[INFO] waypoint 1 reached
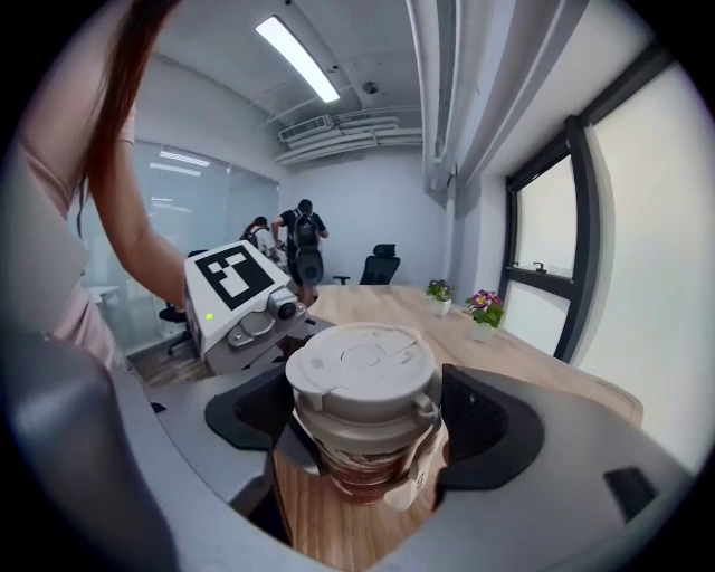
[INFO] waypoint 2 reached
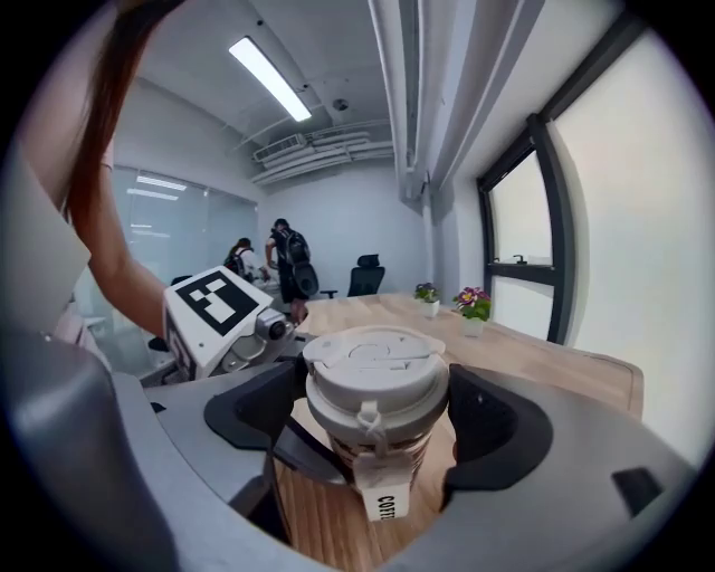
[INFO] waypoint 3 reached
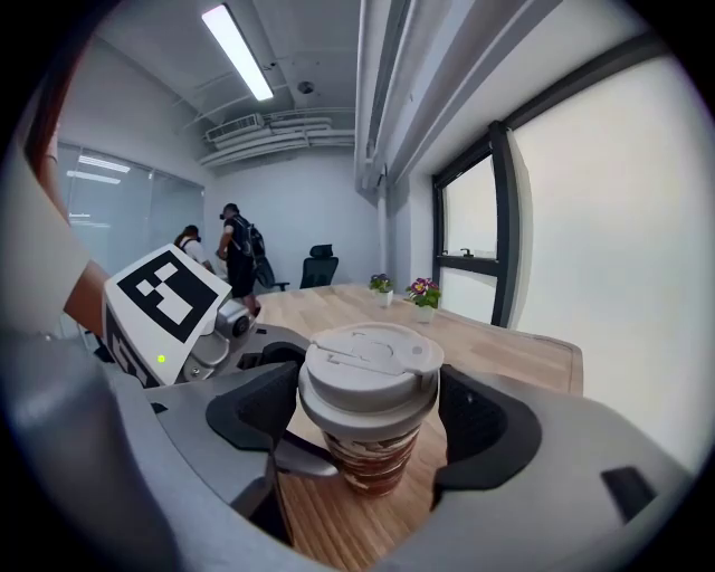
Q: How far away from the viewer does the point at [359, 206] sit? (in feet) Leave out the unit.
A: 8.5
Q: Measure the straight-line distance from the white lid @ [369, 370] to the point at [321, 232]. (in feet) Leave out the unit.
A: 9.1
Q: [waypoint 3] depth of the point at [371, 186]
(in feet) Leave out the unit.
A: 7.6
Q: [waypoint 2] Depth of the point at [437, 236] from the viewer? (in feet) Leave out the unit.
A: 7.1
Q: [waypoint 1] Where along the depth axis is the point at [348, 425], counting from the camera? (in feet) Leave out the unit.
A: 0.2
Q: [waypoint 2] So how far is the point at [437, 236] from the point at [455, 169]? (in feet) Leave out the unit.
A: 3.2
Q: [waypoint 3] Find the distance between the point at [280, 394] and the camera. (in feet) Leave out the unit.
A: 0.2
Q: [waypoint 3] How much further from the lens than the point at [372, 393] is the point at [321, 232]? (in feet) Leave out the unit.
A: 8.4
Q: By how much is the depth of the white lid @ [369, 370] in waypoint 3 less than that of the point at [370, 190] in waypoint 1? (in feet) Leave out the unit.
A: 8.3
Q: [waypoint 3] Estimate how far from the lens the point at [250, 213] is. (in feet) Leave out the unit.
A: 8.0
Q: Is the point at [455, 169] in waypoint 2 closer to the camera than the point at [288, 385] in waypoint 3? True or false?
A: false
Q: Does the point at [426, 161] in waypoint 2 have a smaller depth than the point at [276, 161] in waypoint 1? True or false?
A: true
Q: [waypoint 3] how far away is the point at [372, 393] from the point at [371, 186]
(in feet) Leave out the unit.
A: 8.9
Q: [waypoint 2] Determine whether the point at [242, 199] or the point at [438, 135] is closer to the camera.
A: point at [438, 135]
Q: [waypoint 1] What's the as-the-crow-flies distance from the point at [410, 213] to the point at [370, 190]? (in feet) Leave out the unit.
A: 2.6
